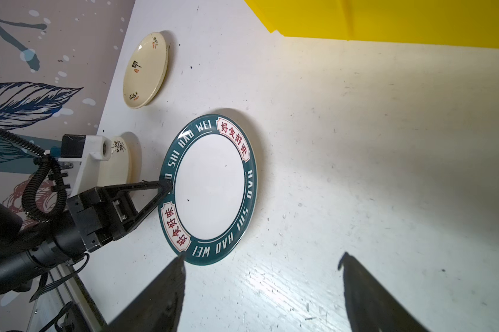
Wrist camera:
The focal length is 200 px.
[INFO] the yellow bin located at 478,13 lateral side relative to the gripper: Right
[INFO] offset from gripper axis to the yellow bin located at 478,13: Right by 0.137 meters / up by 0.106 meters
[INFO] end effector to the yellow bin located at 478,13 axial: 0.090 meters
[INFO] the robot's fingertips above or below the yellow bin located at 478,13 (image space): Below
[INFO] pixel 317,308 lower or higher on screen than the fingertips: Lower
